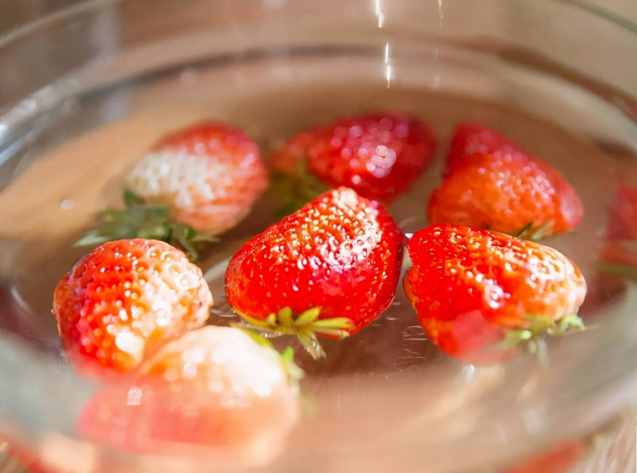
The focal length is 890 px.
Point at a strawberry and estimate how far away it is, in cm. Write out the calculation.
Pixel: (199, 400)
Endpoints: (80, 415), (294, 389)
Span in pixels = sqrt((294 - 80)**2 + (415 - 389)**2) = 216 px
Physical span ~ 3.7 cm
Depth = focal length * physical span / span in pixels = 890 * 3.7 / 216 = 15.2 cm
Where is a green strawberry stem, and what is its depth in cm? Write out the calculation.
Pixel: (144, 227)
Endpoints: (99, 220), (218, 238)
Span in pixels = sqrt((218 - 99)**2 + (238 - 220)**2) = 120 px
Physical span ~ 2.7 cm
Depth = focal length * physical span / span in pixels = 890 * 2.7 / 120 = 20.0 cm
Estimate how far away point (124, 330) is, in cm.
16.5
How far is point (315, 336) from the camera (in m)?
0.173
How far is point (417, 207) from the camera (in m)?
0.202
